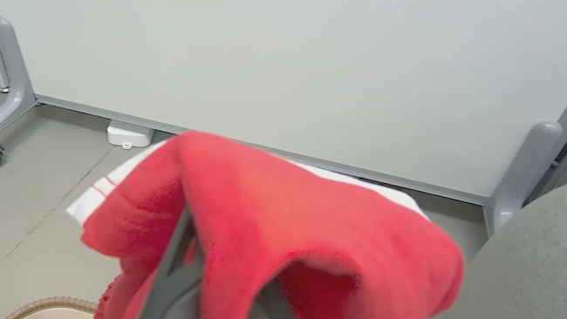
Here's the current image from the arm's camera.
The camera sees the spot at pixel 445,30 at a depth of 618 mm.
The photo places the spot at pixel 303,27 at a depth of 656 mm.
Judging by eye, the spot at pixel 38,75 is 828 mm from the camera.
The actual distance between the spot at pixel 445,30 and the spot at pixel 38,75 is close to 748 mm.
